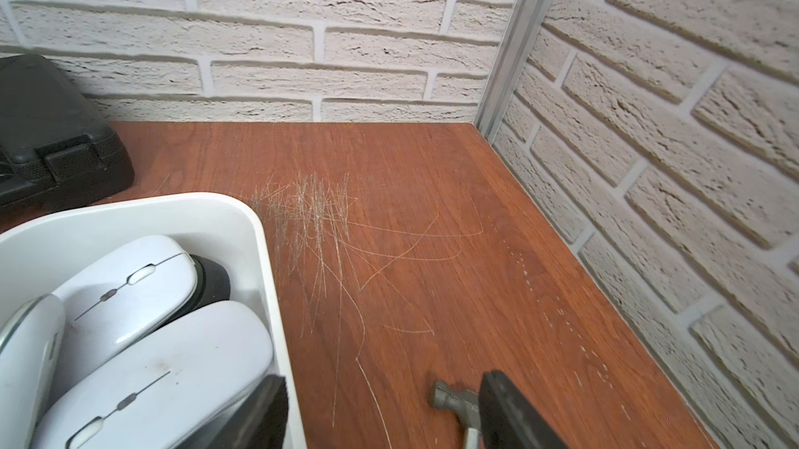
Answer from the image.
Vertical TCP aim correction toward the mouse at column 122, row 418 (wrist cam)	down
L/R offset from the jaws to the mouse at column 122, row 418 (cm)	left 12
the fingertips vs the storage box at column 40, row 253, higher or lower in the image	lower
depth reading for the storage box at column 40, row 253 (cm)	21
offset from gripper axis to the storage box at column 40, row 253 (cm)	left 23; down 3
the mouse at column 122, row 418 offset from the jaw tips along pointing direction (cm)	3
